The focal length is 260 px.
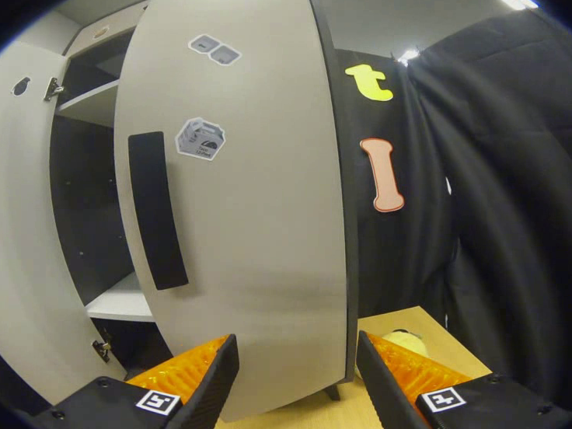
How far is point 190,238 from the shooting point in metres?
0.227

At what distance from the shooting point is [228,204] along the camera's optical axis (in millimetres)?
244

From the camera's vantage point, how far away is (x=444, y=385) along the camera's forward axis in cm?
6.3

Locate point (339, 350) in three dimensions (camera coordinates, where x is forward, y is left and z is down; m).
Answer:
(0.328, -0.082, 0.240)

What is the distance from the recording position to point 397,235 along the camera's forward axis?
32.48 inches

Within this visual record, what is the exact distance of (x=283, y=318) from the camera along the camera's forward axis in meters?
0.280

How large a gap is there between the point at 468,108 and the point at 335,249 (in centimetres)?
86.9

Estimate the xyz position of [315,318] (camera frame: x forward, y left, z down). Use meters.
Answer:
(0.301, -0.038, 0.156)

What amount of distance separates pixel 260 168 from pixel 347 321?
0.271 metres

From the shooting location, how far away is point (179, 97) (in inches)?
8.20

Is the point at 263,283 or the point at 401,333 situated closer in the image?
the point at 263,283

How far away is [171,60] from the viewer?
196 mm

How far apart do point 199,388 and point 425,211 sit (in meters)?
0.971

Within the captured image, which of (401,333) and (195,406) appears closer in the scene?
(195,406)

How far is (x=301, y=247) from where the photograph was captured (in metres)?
0.283

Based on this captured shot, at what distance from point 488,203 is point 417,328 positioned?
53.4 centimetres

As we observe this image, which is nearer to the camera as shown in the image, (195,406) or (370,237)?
(195,406)
